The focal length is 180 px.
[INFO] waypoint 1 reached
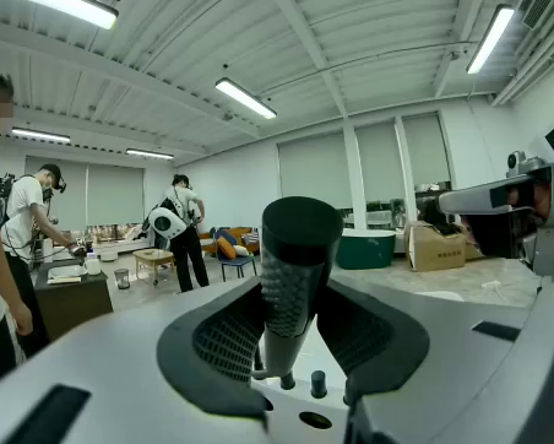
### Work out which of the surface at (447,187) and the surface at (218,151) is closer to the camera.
The surface at (447,187).

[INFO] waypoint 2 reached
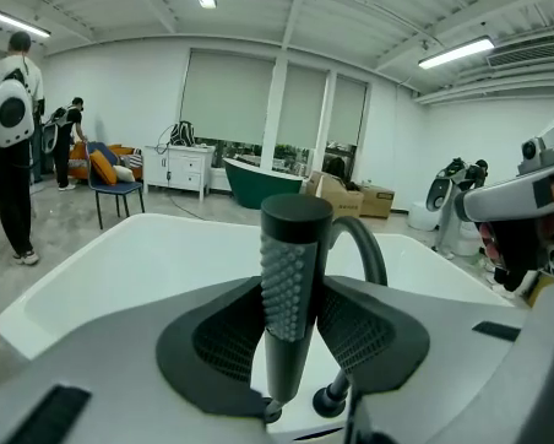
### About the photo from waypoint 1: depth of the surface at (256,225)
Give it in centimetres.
430 centimetres.

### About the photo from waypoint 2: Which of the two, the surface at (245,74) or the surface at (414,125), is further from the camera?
The surface at (414,125).

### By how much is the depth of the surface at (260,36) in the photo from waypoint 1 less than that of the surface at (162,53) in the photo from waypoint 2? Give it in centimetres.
78 centimetres.

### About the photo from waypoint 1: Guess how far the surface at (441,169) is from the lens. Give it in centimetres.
249 centimetres.

